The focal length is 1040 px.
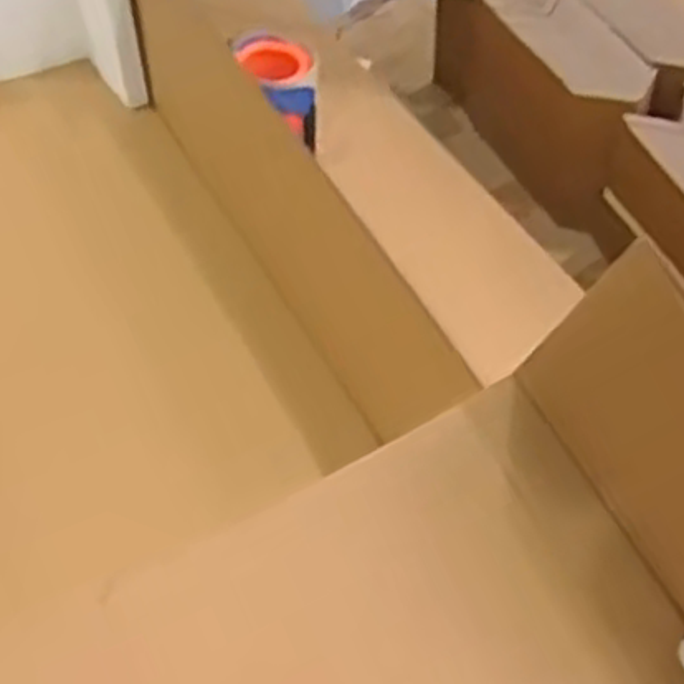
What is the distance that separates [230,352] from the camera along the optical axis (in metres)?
0.83

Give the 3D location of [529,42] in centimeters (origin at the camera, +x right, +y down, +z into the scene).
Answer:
(17.8, -28.3, 98.2)

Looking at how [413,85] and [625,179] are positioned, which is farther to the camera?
[413,85]

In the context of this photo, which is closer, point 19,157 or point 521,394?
point 521,394

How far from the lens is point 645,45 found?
0.98 m

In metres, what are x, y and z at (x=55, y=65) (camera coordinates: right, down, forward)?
(-0.277, -0.268, 1.061)

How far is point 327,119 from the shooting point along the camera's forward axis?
1.05 m

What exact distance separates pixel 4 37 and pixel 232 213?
0.981 ft

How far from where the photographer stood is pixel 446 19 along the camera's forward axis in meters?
1.09

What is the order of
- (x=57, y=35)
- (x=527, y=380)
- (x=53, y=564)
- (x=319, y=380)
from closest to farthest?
(x=527, y=380) < (x=53, y=564) < (x=319, y=380) < (x=57, y=35)

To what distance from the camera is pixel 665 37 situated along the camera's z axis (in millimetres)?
982

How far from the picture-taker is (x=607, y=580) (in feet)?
1.34

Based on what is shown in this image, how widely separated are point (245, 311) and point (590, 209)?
1.220 feet

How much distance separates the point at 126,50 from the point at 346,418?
16.93 inches

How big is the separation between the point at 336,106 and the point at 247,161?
0.15 m

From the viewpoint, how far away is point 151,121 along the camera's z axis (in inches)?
39.71

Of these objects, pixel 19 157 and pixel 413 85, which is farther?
pixel 413 85

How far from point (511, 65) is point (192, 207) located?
344 mm

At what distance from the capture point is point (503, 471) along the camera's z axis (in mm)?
423

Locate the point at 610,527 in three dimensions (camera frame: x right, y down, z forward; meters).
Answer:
(0.111, 0.077, 0.417)

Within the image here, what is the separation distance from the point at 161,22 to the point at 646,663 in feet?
2.46

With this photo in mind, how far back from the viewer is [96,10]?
0.99 metres

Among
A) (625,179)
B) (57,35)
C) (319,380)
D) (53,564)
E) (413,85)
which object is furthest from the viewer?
(413,85)
